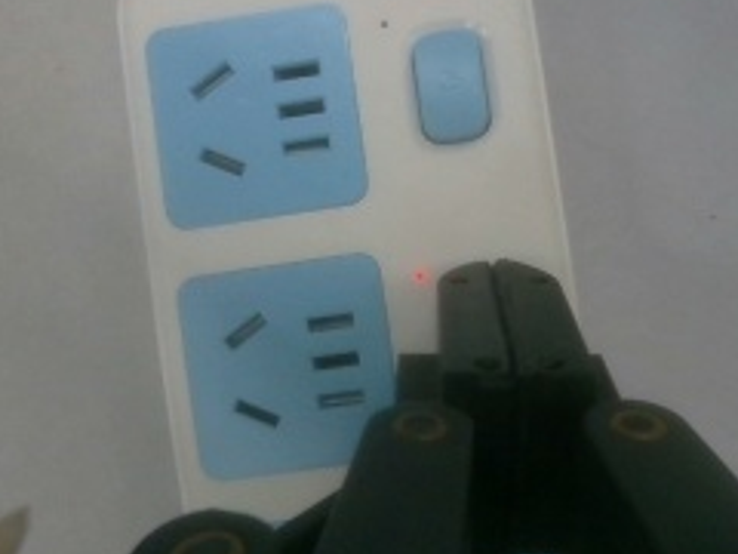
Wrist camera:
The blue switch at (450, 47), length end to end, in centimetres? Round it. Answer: approx. 2 cm
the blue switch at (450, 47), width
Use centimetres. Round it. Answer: approx. 1 cm
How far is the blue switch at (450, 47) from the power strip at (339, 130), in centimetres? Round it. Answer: approx. 2 cm
